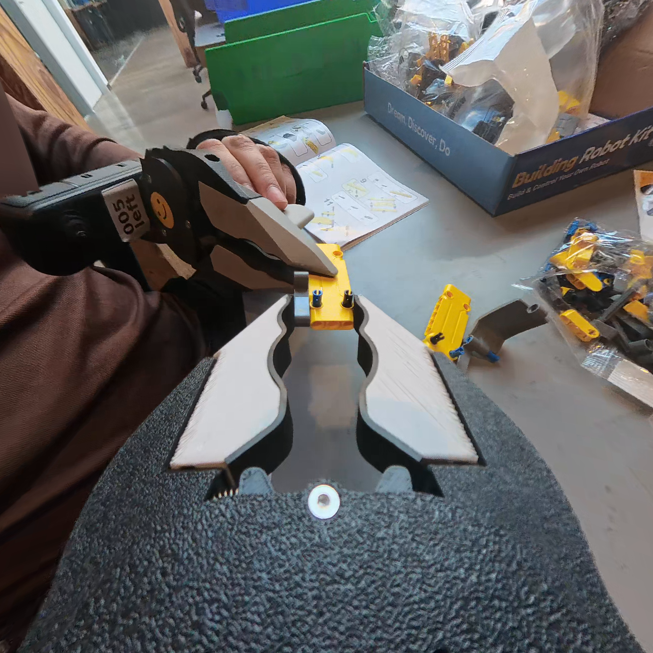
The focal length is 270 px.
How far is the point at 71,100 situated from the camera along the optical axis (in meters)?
3.187

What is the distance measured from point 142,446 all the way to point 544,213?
13.88 inches

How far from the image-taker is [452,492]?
0.057 metres

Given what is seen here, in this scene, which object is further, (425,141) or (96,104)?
(96,104)

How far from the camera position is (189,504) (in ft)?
0.179

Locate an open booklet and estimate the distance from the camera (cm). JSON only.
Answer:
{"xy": [356, 198], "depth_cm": 31.9}

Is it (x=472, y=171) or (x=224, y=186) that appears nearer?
(x=224, y=186)

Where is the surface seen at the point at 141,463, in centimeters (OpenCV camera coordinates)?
(-4.1, 3.1, 6.2)

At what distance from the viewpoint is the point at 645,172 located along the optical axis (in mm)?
275

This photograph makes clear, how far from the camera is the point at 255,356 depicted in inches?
3.69

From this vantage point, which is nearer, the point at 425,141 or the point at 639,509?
the point at 639,509

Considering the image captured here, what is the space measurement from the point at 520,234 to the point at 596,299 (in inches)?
3.69

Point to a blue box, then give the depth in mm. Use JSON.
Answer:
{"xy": [459, 152], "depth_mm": 281}

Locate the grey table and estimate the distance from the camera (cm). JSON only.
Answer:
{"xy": [578, 435], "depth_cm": 16.0}

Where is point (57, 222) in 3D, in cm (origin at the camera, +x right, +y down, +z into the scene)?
(-15.2, -5.8, 15.5)

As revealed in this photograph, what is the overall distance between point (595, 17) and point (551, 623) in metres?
0.419

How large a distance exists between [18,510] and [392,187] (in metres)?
0.423

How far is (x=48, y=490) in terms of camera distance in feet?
0.616

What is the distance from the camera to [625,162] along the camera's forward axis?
0.272 meters

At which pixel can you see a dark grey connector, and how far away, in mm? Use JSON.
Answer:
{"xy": [301, 300], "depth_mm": 143}

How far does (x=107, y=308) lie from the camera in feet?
0.824

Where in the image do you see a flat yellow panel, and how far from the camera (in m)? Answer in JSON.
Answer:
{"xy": [332, 308], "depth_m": 0.143}
